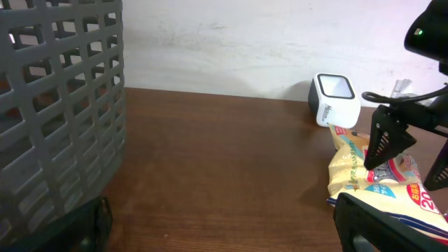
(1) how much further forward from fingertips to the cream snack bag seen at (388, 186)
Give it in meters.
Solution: 0.150 meters
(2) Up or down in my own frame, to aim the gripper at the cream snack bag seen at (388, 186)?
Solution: down
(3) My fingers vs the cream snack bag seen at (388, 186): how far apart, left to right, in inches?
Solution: right 8.1 inches
